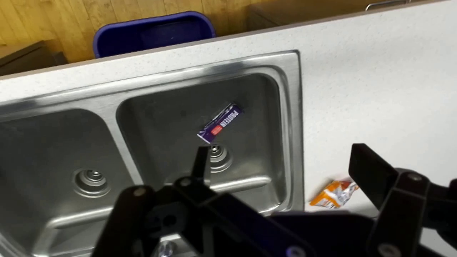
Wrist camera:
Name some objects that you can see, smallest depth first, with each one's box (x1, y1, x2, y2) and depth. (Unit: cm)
1. stainless steel sink: [0, 52, 303, 257], 72.4 cm
2. orange snack packet: [310, 180, 358, 208], 72.7 cm
3. purple protein bar: [197, 103, 242, 143], 73.0 cm
4. blue plastic bin: [93, 11, 216, 58], 84.4 cm

